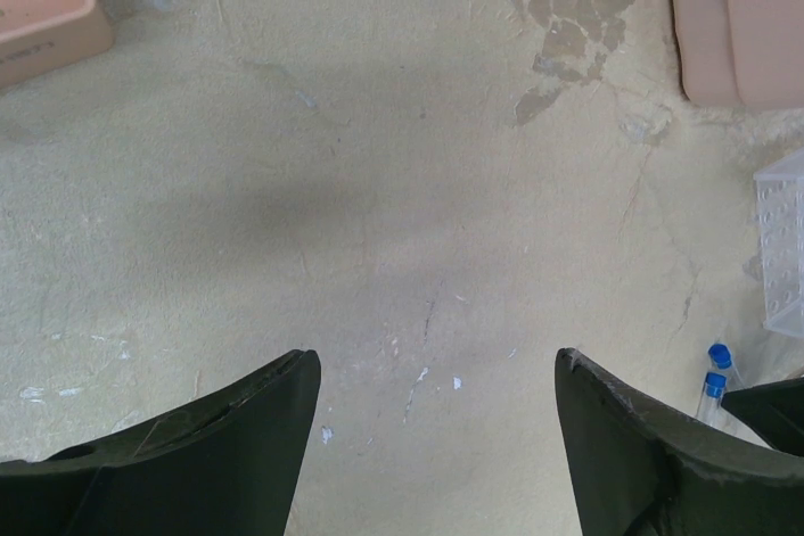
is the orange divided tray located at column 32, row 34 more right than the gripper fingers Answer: nope
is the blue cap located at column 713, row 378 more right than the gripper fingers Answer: yep
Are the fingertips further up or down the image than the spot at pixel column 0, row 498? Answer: up
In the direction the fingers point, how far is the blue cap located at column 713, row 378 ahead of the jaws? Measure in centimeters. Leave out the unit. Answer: 11.0
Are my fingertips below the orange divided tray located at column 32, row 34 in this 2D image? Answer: yep
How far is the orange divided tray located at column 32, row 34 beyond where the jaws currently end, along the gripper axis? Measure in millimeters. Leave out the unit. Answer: 53
